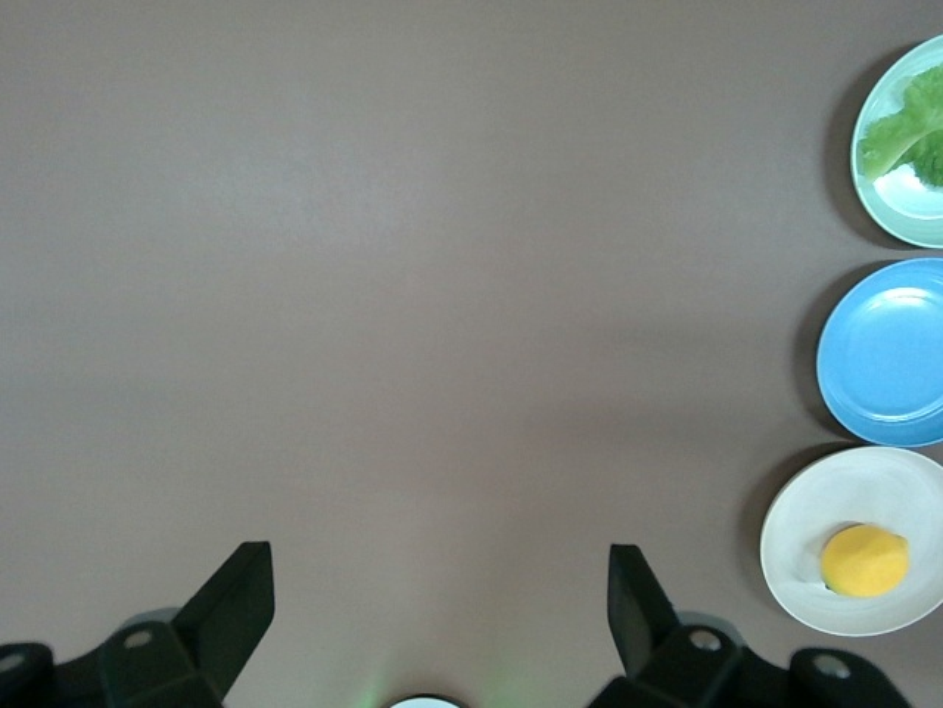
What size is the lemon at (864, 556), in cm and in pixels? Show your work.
Real span: about 7.5 cm
Endpoints: (864, 524), (864, 596)
Span in pixels = 596 - 524 = 72 px
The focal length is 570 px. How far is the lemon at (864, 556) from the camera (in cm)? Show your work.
Depth = focal length * real span / span in pixels = 570 * 7.5 / 72 = 59.4 cm
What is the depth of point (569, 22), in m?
0.56
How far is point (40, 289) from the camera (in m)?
0.62
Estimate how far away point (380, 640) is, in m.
0.69
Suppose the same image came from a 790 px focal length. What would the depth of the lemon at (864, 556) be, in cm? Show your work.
Depth = focal length * real span / span in pixels = 790 * 7.5 / 72 = 82.3 cm
